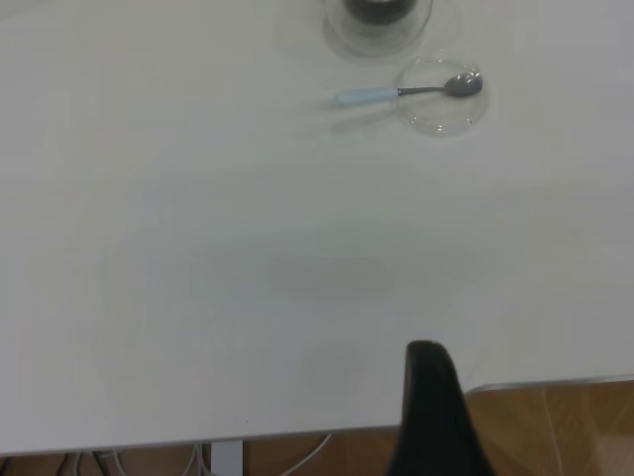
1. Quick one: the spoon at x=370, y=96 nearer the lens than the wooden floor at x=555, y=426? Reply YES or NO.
YES
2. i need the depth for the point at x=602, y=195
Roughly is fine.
Around 53 cm
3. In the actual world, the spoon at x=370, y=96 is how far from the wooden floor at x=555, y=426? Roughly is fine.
Around 112 cm
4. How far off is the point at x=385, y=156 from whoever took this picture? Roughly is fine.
Around 55 cm
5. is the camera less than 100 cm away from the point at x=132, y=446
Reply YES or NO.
YES
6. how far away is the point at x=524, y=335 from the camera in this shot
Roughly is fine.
Around 48 cm
